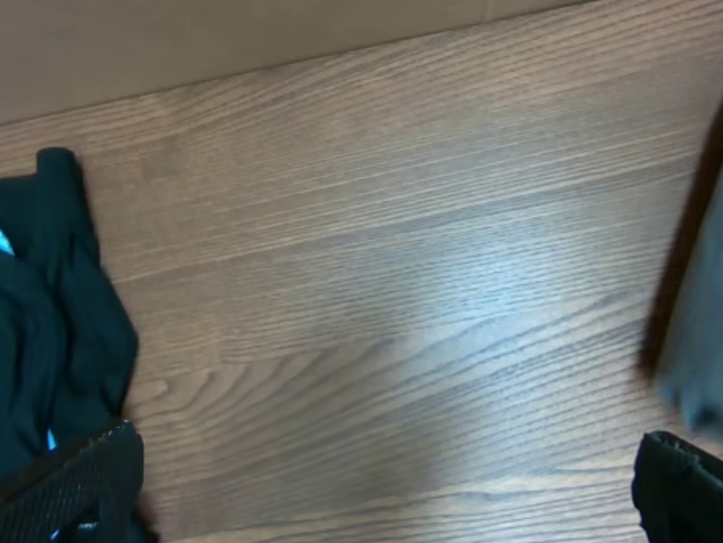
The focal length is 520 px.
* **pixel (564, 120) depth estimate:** 43cm.
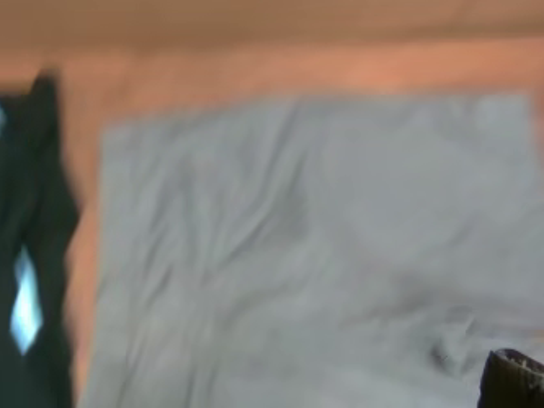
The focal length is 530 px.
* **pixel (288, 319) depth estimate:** 56cm.
